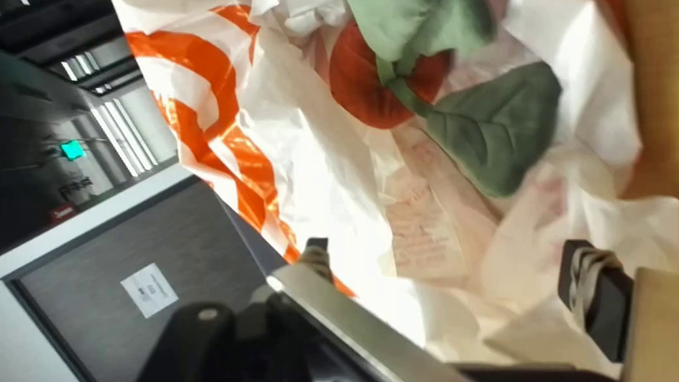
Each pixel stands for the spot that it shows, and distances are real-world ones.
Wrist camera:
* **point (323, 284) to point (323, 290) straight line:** 0.3 cm
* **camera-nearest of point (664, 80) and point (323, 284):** point (323, 284)
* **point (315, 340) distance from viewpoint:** 9.8 cm
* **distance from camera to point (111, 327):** 253.8 cm
